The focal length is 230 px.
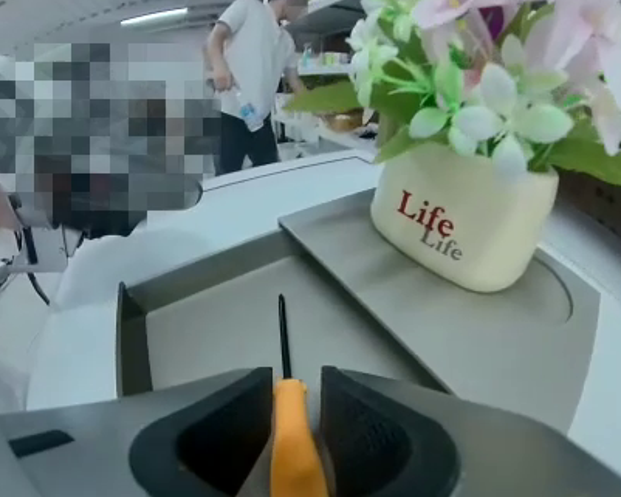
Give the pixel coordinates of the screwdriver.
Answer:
(291, 479)

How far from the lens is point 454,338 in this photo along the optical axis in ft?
0.360

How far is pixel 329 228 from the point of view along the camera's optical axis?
0.187 m

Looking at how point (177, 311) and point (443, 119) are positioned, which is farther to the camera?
point (177, 311)

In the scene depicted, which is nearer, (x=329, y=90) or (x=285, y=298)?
(x=329, y=90)

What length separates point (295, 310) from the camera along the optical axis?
0.178 meters

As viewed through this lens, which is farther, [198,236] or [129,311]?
[198,236]

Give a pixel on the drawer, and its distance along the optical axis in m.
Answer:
[186,322], 0.167 m

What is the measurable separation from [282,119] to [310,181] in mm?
1987

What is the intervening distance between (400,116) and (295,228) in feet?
0.364

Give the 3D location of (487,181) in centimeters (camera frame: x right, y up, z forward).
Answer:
(8.9, 3.4, 10.2)

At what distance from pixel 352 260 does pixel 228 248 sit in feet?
0.333

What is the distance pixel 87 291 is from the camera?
0.187 meters

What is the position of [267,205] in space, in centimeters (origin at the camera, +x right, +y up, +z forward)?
(-6.1, 6.2, 32.6)

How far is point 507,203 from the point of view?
100 mm

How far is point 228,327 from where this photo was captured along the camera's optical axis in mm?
166

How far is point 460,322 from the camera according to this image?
0.117 meters

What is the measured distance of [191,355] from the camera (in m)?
0.146

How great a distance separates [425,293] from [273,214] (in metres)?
0.220
